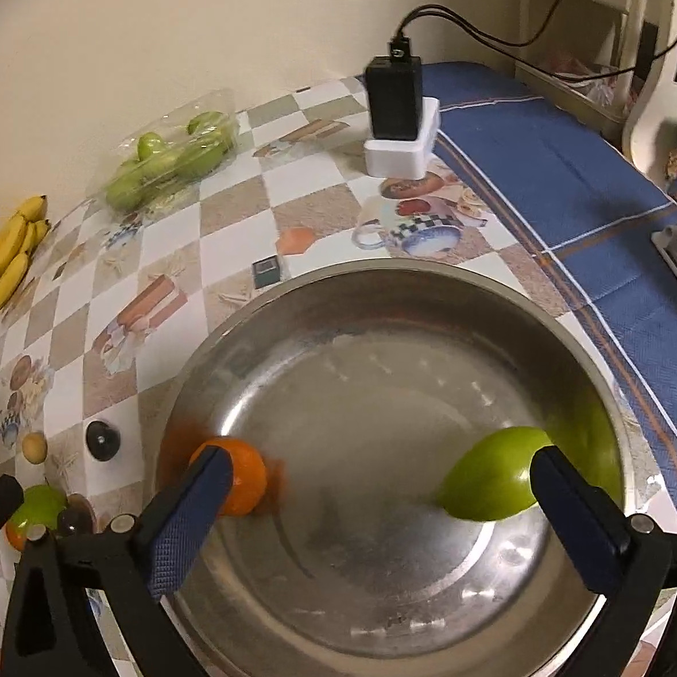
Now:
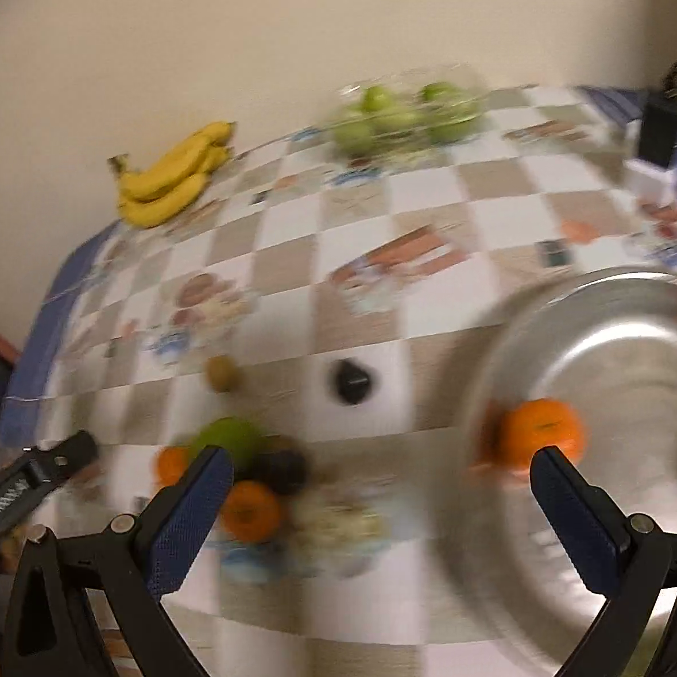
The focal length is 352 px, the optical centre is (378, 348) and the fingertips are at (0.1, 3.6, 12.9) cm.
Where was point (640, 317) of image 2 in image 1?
[354, 319]
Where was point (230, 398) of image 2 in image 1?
[44, 468]
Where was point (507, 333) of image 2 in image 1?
[180, 378]
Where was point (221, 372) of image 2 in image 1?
[32, 448]
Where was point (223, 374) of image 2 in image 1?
[34, 449]
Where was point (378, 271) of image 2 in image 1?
[124, 331]
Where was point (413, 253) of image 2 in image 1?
[149, 305]
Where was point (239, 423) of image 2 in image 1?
[48, 488]
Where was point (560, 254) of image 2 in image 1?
[273, 271]
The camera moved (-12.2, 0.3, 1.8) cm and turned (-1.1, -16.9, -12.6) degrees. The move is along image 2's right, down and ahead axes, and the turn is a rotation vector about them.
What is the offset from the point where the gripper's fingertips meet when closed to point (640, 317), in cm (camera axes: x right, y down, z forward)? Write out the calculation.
Match in image 1: (354, 319)
Lens distortion: too large to triangulate
Depth ≈ 17.8 cm
Right of the camera ≈ 16.6 cm
Down from the camera ≈ -1.9 cm
From the fingertips = (right, down, depth) − fingertips = (16.6, -1.9, 17.8) − (0.1, 3.6, 12.9) = (16.5, -5.5, 4.9) cm
Would the fingertips close on that exact spot? no
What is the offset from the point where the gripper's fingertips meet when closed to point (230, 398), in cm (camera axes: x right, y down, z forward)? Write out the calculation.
Match in image 1: (44, 468)
Lens distortion: too large to triangulate
Depth ≈ 24.4 cm
Right of the camera ≈ -11.0 cm
Down from the camera ≈ 3.8 cm
From the fingertips = (right, down, depth) − fingertips = (-11.0, 3.8, 24.4) − (0.1, 3.6, 12.9) = (-11.1, 0.2, 11.5) cm
Would the fingertips close on that exact spot? no
